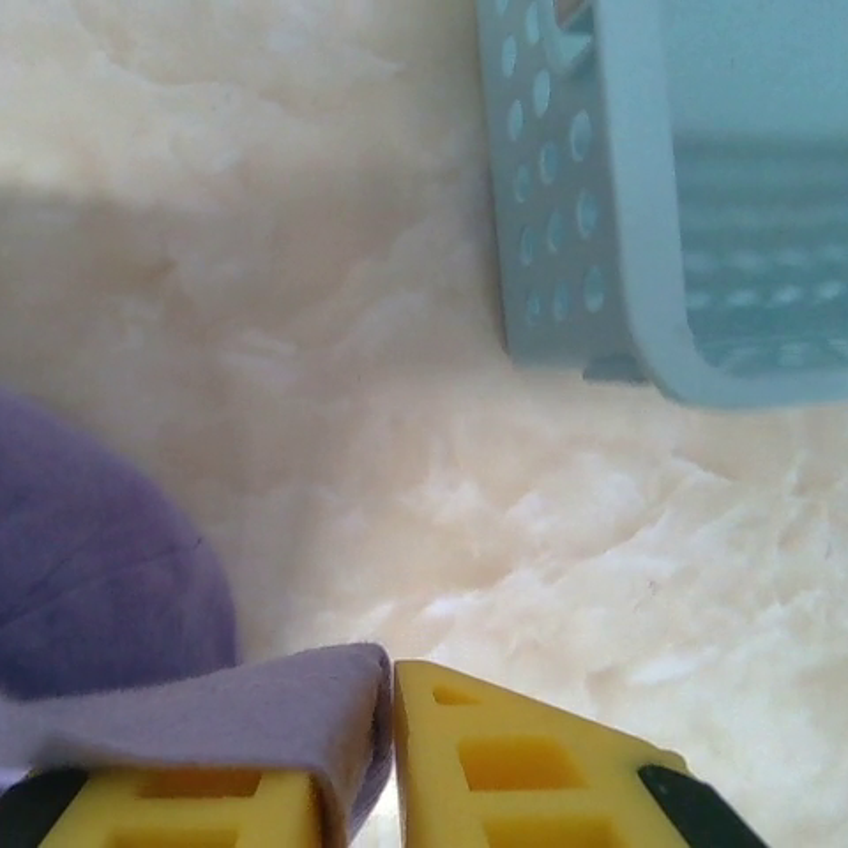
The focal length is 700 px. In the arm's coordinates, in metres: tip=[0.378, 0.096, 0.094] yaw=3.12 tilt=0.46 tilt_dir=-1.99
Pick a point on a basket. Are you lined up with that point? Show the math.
Basket: pixel (707, 163)
Going straight down, the gripper lands at: (365, 694)
Gap right in the picture ≈ 0.119 m
Gap up in the picture ≈ 0.109 m
Picture right, in the arm's axes = (cos(yaw), sin(yaw)) = (cos(3.12), sin(3.12)) = (-1.000, 0.022)
Picture up, in the arm's axes = (-sin(yaw), cos(yaw)) = (-0.022, -1.000)
Move = gap right × picture right + gap up × picture up = 0.119 × (-1.000, 0.022) + 0.109 × (-0.022, -1.000) = (-0.121, -0.106) m
Target = tip + move = (0.378, 0.096) + (-0.121, -0.106) = (0.257, -0.010) m
Distance to move = √((-0.121)² + (-0.106)²) = 0.161 m
Lined up (within 0.02 m)? 0.161 ≥ 0.02, so no
